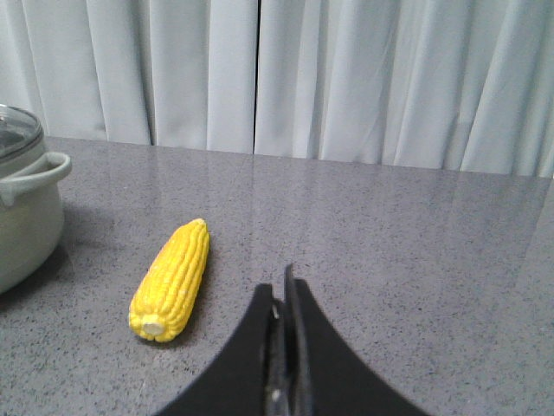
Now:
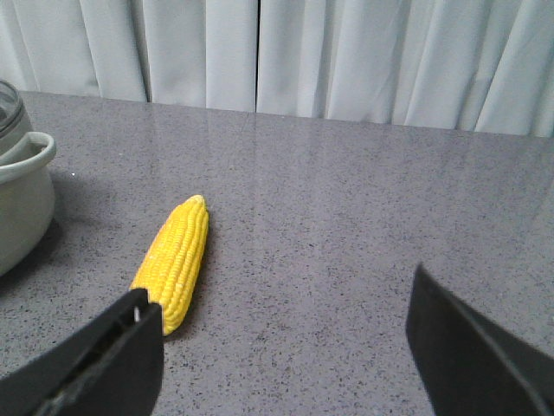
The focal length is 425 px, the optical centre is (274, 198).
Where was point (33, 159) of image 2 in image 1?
[50, 172]
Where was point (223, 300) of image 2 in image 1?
[223, 312]
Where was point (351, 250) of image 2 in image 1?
[346, 270]
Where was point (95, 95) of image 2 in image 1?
[102, 139]
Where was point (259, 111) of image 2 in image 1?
[256, 152]
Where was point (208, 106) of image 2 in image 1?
[208, 148]
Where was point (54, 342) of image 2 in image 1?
[58, 349]
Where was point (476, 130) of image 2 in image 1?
[461, 169]
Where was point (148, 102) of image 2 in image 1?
[152, 145]
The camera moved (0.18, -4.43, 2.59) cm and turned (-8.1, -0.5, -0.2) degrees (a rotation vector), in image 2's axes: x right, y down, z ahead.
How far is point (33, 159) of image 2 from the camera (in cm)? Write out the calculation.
Same point in image 1: (50, 172)
Lens distortion: small
With the camera's turn undone = (50, 172) rotated by (8.1, 0.5, 0.2) degrees = (51, 110)
Shift in y = 110 - 159 = -49 px
Pixels from centre = 110 - 198 = -88 px
Depth = (focal length * move down - pixels from centre * move ahead) / shift = (425 * (-4.43) - (-88) * 2.59) / (-49) = (-1882.75 - (-227.92)) / (-49) = -1654.83 / (-49) = 33.8 cm
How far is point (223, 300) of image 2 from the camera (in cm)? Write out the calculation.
Same point in image 1: (223, 312)
Lens distortion: small
With the camera's turn undone = (223, 312) rotated by (8.1, 0.5, 0.2) degrees = (228, 249)
Shift in y = 249 - 300 = -51 px
Pixels from centre = 249 - 198 = 51 px
Depth = (focal length * move down - pixels from centre * move ahead) / shift = (425 * (-4.43) - 51 * 2.59) / (-51) = (-1882.75 - 132.09) / (-51) = -2014.84 / (-51) = 39.5 cm
